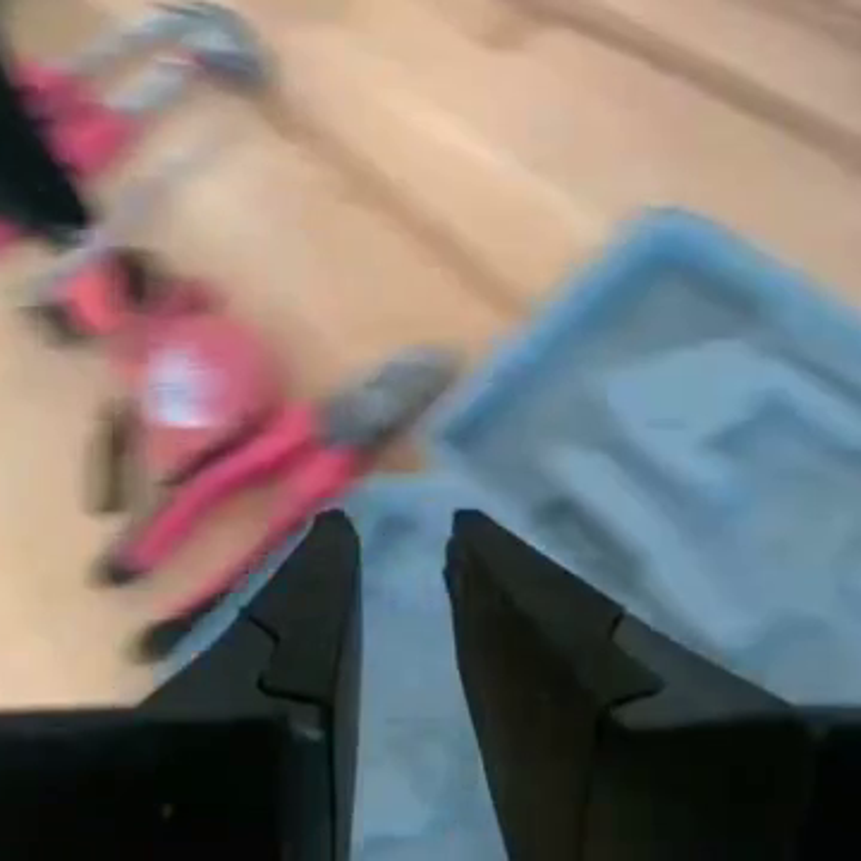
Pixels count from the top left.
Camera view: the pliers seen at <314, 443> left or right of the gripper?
Left
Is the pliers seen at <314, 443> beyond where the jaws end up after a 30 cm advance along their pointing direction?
No
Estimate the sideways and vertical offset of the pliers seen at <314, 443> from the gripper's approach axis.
Left 2.1 cm; down 5.1 cm
